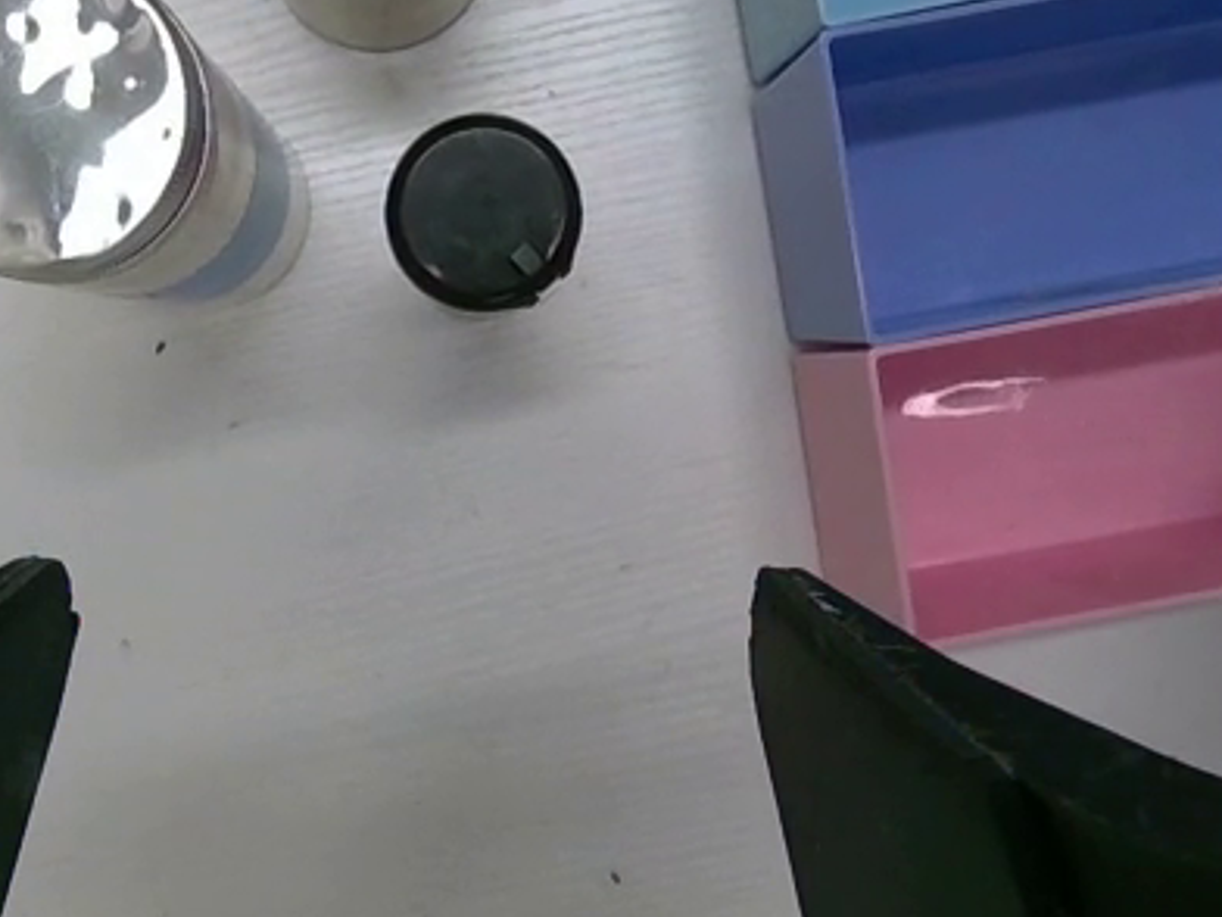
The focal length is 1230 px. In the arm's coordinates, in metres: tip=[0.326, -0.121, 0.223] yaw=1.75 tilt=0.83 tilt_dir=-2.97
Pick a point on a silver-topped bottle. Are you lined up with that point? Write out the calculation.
Silver-topped bottle: pixel (57, 132)
Going straight down, the gripper lands at: (424, 472)
Offset right in the picture ~ -0.061 m
Offset up in the picture ~ 0.069 m
Picture right, in the arm's axes = (cos(yaw), sin(yaw)) = (cos(1.75), sin(1.75)) = (-0.178, 0.984)
Picture up, in the arm's axes = (-sin(yaw), cos(yaw)) = (-0.984, -0.178)
Move = offset right * picture right + offset up * picture up = -0.061 * (-0.178, 0.984) + 0.069 * (-0.984, -0.178) = (-0.057, -0.072) m
Goal = tip + move = (0.326, -0.121) + (-0.057, -0.072) = (0.269, -0.193) m
Distance to move = sqrt((-0.057)**2 + (-0.072)**2) = 0.092 m
Lined up (within 0.02 m)? 0.092 >= 0.02, so no
